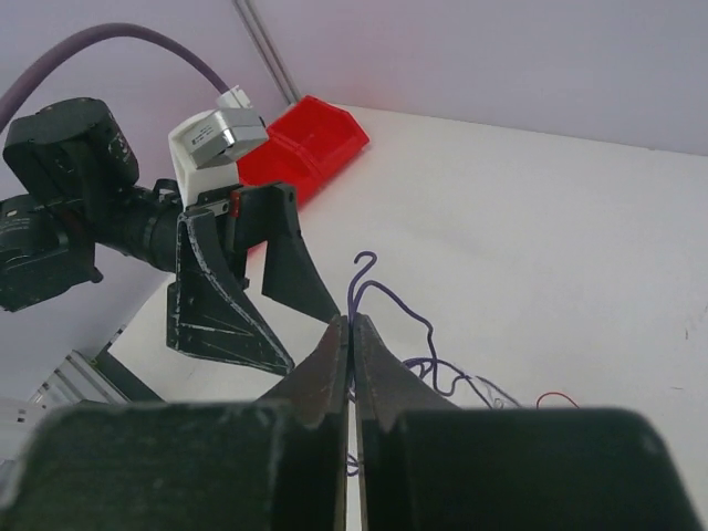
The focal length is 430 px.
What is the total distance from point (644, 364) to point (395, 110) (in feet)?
2.071

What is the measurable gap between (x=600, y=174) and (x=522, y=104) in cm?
16.7

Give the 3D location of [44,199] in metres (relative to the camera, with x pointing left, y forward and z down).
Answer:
(0.209, 0.286, -0.049)

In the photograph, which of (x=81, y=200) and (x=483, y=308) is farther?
(x=483, y=308)

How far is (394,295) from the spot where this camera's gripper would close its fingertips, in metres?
0.512

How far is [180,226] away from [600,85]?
61.6 centimetres

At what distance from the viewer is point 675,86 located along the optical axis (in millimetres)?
555

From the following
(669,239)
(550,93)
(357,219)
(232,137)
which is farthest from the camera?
(357,219)

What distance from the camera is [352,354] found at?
0.110 meters

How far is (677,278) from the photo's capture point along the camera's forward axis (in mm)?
557

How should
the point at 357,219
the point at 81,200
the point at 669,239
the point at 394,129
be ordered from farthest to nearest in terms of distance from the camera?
the point at 394,129 → the point at 357,219 → the point at 669,239 → the point at 81,200

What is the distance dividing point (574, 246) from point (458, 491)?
67.1cm

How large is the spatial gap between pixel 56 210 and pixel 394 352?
440mm

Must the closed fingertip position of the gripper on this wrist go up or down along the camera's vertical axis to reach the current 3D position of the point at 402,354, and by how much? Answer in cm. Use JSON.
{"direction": "down", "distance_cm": 9.8}

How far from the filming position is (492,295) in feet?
2.018

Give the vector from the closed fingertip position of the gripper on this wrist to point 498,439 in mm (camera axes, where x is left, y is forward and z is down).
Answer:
(-12, -118, -5)

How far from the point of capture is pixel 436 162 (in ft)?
2.609

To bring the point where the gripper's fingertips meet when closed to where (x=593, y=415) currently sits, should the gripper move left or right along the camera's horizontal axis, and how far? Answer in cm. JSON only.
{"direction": "right", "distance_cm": 2.0}

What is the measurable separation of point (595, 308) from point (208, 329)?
49.8 cm

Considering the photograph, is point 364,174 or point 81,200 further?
point 364,174

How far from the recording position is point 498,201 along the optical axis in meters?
0.705

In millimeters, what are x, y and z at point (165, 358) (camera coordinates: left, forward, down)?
(327, 734, 148)

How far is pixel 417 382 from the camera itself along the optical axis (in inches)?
3.47

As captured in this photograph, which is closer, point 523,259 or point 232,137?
point 232,137

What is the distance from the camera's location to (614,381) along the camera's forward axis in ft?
1.666

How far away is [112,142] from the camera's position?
0.277 m

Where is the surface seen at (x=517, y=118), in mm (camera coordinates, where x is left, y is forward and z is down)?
(-274, 732, -262)
